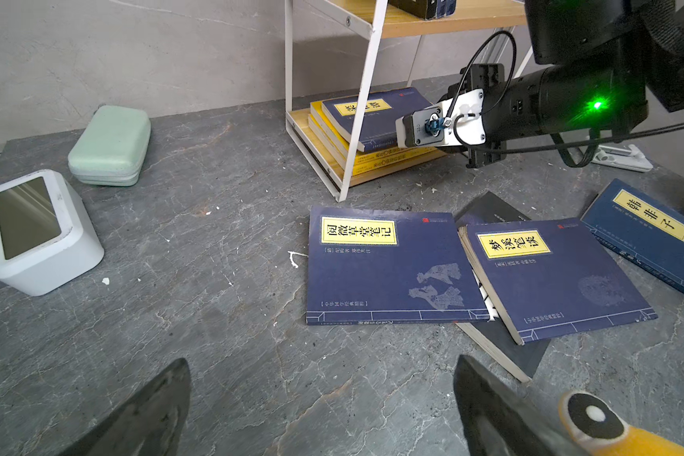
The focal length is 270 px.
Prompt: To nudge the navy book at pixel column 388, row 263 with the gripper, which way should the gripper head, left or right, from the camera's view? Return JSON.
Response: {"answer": "right"}

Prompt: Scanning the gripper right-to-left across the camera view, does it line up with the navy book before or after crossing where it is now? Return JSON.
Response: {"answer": "before"}

